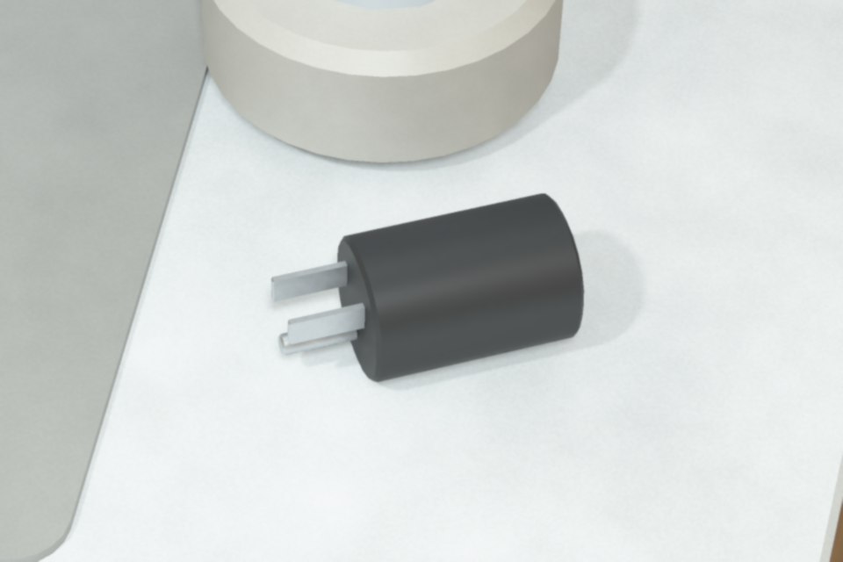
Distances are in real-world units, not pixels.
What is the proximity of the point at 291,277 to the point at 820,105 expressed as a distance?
151 mm

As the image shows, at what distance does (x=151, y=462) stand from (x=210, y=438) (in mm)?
14

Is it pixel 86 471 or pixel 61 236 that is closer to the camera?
pixel 86 471

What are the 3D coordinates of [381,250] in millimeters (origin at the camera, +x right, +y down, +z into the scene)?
(-8, -6, 573)

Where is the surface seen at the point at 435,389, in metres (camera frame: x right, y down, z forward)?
(0.003, 0.024, 0.589)

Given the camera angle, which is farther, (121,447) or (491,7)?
(491,7)

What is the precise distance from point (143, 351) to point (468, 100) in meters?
0.095

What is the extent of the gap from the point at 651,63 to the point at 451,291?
0.384ft

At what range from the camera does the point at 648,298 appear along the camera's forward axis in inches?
23.98

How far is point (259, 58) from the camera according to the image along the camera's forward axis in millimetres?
617

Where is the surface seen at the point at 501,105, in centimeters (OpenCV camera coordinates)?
(1.9, -4.1, 62.8)

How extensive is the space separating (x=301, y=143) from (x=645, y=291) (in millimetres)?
87

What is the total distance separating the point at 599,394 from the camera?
59.0 cm

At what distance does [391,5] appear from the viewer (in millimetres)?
616

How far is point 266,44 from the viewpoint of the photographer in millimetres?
612

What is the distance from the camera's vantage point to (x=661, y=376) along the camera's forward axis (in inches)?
23.37

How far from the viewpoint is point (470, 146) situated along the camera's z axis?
2.069ft

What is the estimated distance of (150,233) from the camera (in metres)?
0.615

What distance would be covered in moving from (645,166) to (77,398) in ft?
0.485

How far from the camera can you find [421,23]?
2.012 ft

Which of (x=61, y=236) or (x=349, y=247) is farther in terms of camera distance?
(x=61, y=236)
